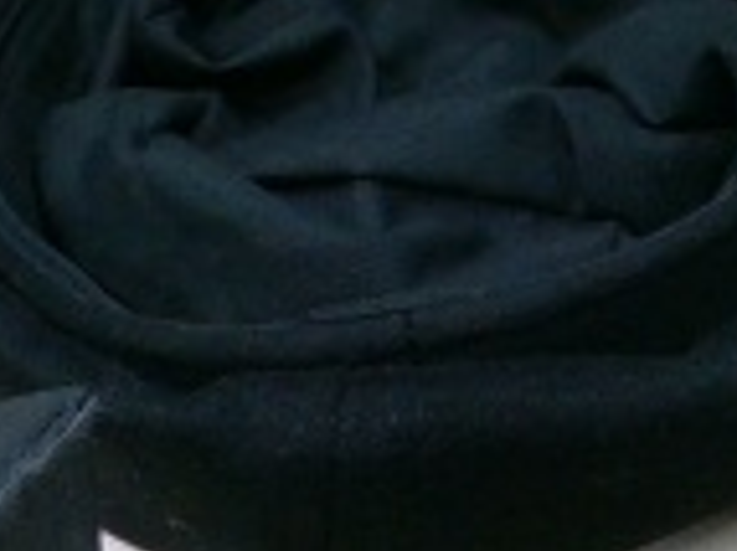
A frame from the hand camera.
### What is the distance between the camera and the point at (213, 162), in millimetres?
185mm.

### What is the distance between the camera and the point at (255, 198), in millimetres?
177mm.

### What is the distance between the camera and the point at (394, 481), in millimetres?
148mm.

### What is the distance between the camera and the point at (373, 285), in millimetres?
168mm.

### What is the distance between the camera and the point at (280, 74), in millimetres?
235mm.

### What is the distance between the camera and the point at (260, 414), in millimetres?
149mm.

